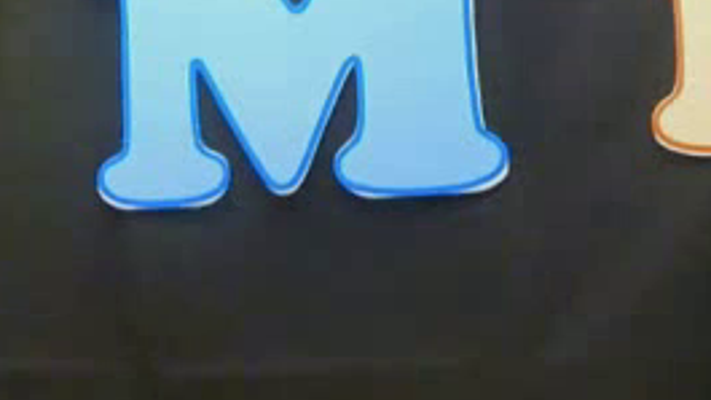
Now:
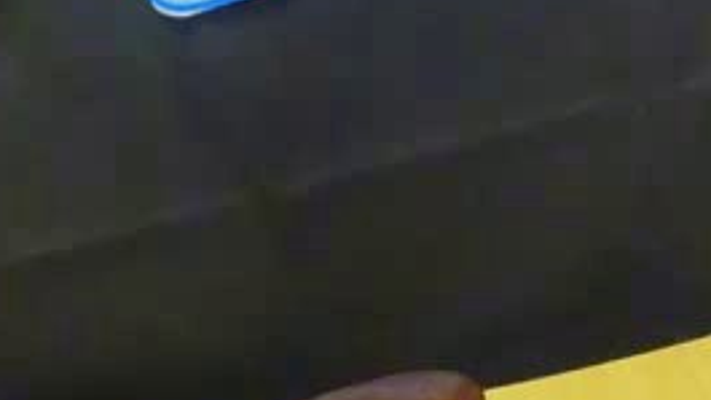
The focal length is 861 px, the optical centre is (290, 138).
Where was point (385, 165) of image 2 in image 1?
[253, 363]
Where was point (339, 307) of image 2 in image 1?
out of view
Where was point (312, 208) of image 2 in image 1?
[182, 384]
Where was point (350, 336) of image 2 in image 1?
out of view
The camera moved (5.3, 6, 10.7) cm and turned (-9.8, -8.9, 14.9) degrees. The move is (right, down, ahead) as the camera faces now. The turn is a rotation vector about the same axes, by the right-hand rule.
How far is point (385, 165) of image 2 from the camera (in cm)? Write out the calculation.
Match in image 1: (253, 363)
Lens distortion: too large to triangulate
Depth by eye: about 64.1 cm
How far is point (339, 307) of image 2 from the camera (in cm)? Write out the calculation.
Match in image 1: out of view, so can't triangulate
Depth by eye: about 68.3 cm
